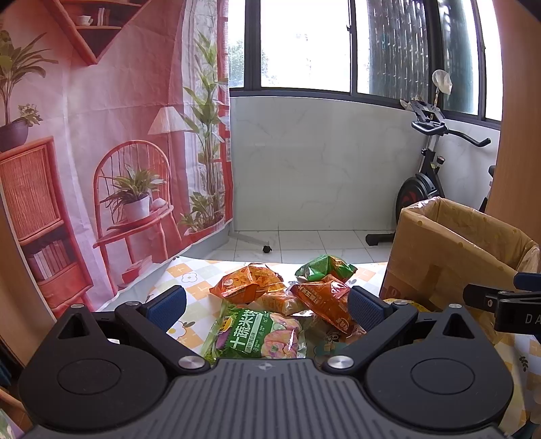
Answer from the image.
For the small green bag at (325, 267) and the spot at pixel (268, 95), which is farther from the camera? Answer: the spot at pixel (268, 95)
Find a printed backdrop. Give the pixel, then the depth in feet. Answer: (101, 135), 2.4 feet
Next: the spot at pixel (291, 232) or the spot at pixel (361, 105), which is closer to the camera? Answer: the spot at pixel (361, 105)
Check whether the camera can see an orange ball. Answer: no
